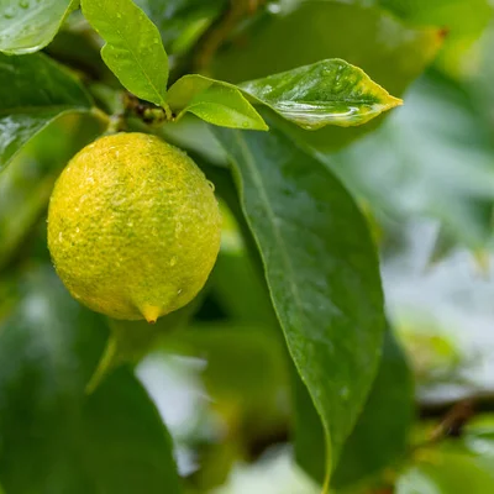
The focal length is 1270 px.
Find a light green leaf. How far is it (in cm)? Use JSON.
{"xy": [314, 273], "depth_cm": 49.9}
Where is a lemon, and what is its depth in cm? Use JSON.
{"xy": [133, 227], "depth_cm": 43.2}
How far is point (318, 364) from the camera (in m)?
0.47
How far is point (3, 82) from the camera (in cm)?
49.3
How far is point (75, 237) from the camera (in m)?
0.44
